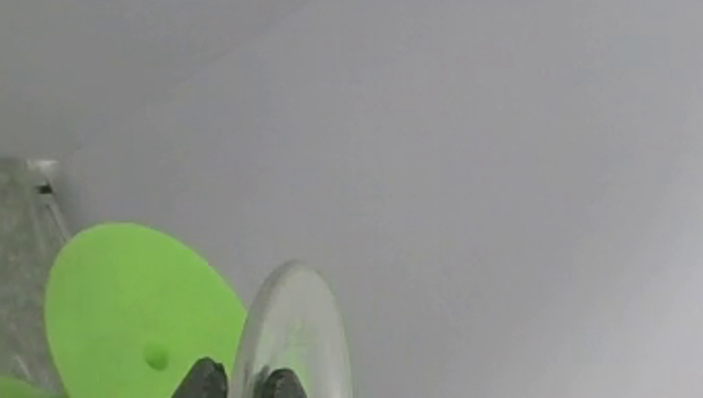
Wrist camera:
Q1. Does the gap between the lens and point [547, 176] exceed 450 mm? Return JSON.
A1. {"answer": true}

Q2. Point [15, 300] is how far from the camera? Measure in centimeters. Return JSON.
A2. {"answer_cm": 68.0}

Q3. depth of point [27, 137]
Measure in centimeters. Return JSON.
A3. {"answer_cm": 73.1}

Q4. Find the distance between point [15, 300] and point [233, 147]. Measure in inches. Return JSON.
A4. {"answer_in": 8.9}

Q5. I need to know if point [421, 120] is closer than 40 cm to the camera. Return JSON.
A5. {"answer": false}

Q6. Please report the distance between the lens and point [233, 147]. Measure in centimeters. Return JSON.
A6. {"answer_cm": 77.6}

